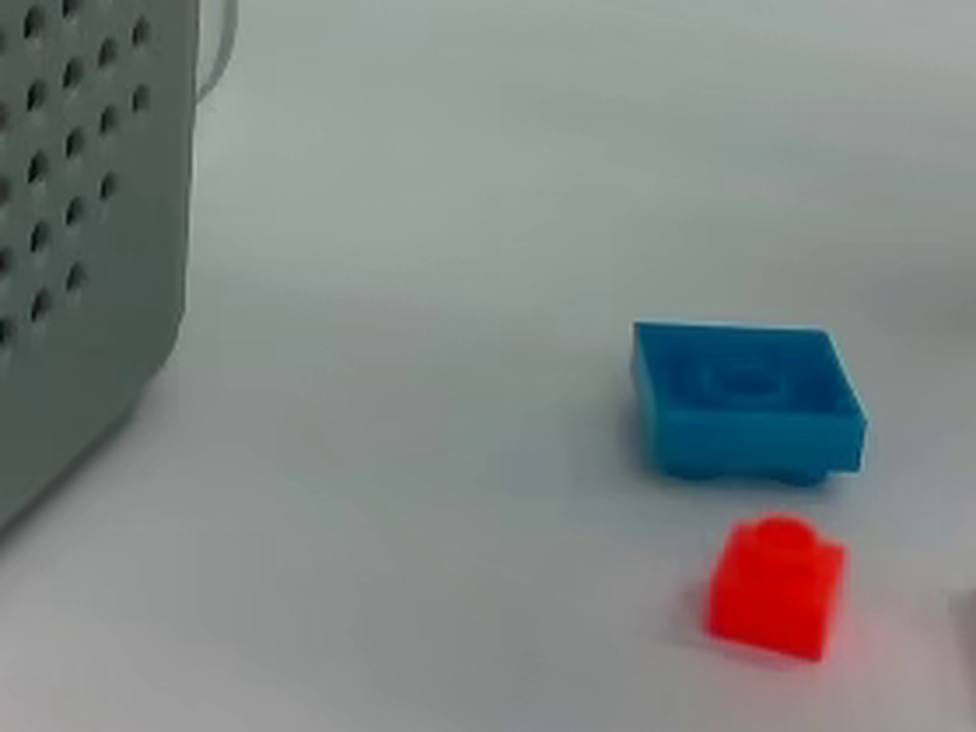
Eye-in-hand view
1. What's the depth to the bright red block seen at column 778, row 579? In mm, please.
289 millimeters
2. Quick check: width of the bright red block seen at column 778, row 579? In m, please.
0.016 meters
